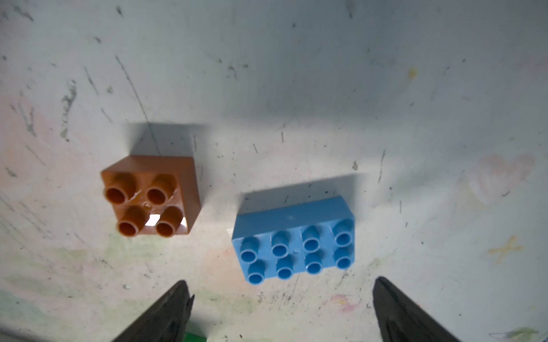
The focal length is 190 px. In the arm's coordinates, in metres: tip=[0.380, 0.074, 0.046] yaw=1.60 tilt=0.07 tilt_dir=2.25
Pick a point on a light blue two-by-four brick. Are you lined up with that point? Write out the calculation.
Light blue two-by-four brick: at (293, 239)
Where the gripper would land: (277, 266)
Error right in the picture ≈ 0.009 m
Error up in the picture ≈ 0.014 m
Picture right, in the arm's axes = (cos(yaw), sin(yaw)) = (cos(1.60), sin(1.60)) = (-0.029, 1.000)
Picture up, in the arm's axes = (-sin(yaw), cos(yaw)) = (-1.000, -0.029)
Move = error right × picture right + error up × picture up = 0.009 × (-0.029, 1.000) + 0.014 × (-1.000, -0.029) = (-0.014, 0.009) m
Target = tip + move = (0.380, 0.074) + (-0.014, 0.009) = (0.366, 0.083) m
Length of the move = √((-0.014)² + 0.009²) = 0.017 m
Lined up (within 0.02 m)? 0.017 < 0.02, so yes
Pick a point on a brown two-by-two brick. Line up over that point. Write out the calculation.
Brown two-by-two brick: at (148, 195)
Where the gripper would land: (277, 266)
Error right in the picture ≈ -0.056 m
Error up in the picture ≈ 0.044 m
Picture right, in the arm's axes = (cos(yaw), sin(yaw)) = (cos(1.60), sin(1.60)) = (-0.029, 1.000)
Picture up, in the arm's axes = (-sin(yaw), cos(yaw)) = (-1.000, -0.029)
Move = error right × picture right + error up × picture up = -0.056 × (-0.029, 1.000) + 0.044 × (-1.000, -0.029) = (-0.042, -0.057) m
Target = tip + move = (0.380, 0.074) + (-0.042, -0.057) = (0.338, 0.017) m
Length of the move = √((-0.042)² + (-0.057)²) = 0.071 m
Lined up before moving (within 0.02 m)? 0.071 ≥ 0.02, so no
